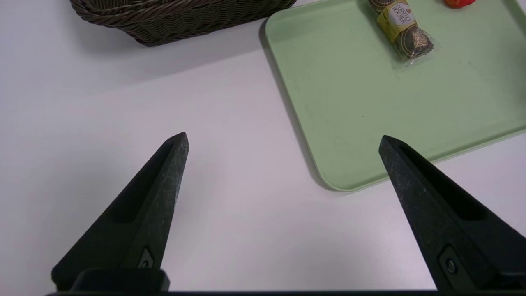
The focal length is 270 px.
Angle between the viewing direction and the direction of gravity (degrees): 15°
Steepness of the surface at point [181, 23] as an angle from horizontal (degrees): 71°
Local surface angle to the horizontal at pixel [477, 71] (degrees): 0°
